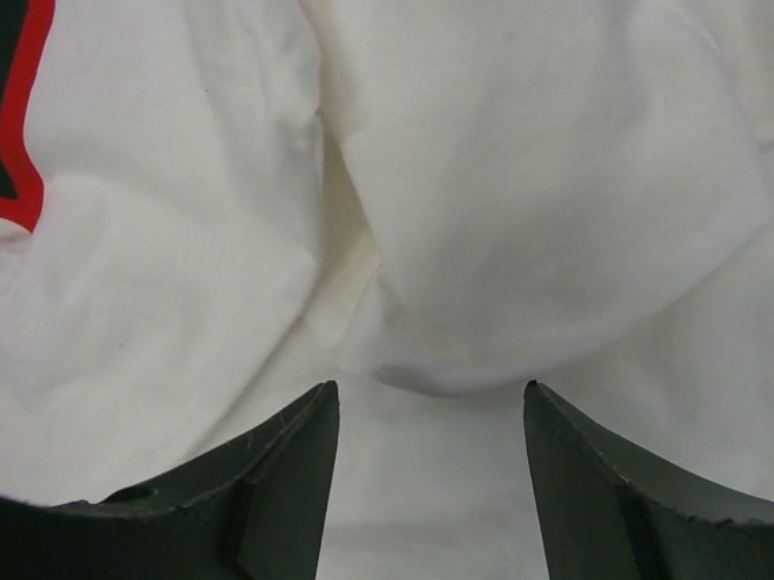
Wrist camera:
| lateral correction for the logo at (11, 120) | Left |
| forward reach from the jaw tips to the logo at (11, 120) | 11 cm |
